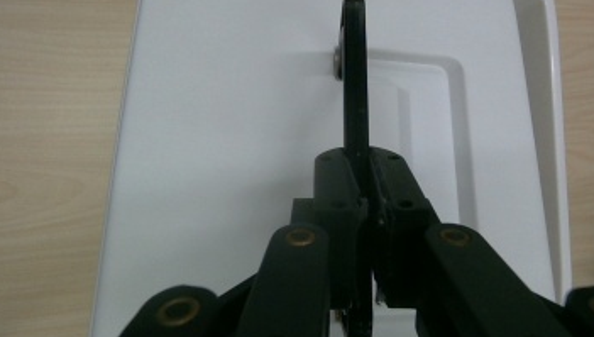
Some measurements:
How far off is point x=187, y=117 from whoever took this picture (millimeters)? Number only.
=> 157
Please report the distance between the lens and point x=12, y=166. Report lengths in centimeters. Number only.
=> 30.6
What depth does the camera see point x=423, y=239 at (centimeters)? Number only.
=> 7.3
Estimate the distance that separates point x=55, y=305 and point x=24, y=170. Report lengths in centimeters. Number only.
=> 11.2
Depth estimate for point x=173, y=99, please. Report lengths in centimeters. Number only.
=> 15.7
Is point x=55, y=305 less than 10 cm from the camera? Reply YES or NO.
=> NO
